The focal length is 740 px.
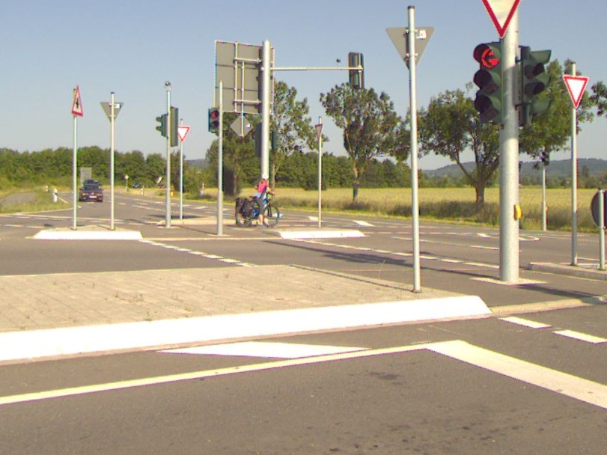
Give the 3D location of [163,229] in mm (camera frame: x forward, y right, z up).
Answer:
(18817, -3623, -39)

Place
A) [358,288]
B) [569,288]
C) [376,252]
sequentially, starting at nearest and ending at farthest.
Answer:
[358,288], [569,288], [376,252]

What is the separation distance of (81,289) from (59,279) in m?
0.91

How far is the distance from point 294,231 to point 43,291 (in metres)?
12.6

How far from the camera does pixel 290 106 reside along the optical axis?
7019 cm

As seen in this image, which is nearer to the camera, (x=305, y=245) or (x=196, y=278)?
(x=196, y=278)

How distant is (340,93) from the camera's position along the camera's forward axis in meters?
57.9

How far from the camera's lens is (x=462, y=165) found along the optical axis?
48483 mm

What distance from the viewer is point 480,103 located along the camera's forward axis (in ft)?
35.8

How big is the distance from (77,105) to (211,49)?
7.85 meters

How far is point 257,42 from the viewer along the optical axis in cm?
2500

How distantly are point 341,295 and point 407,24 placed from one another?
3.16 m

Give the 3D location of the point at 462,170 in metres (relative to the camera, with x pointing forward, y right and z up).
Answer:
(48.30, 10.23, 3.59)

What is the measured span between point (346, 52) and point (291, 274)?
741 inches

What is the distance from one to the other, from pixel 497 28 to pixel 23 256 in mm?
8283

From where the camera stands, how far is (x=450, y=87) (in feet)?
159

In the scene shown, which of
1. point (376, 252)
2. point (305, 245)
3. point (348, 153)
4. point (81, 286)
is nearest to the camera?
point (81, 286)

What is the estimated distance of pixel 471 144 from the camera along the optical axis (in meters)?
46.9

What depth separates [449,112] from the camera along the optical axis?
48858 mm

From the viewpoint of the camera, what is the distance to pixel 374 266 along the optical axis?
11973 millimetres

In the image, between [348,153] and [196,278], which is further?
[348,153]

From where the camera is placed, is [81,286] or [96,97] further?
[96,97]

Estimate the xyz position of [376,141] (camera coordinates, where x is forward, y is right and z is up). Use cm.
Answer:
(5514, 539, 616)
